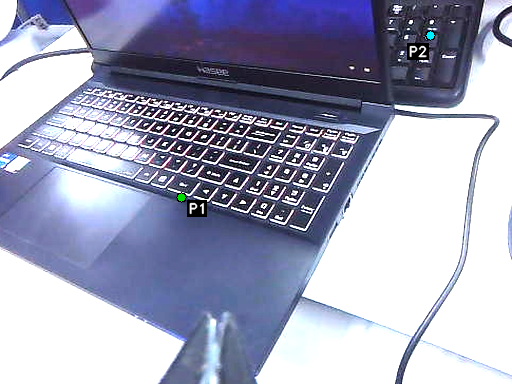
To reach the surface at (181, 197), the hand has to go left.
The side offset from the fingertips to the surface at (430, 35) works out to 0.159m right.
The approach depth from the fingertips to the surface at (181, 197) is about 0.235m.
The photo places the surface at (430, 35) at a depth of 0.448m.
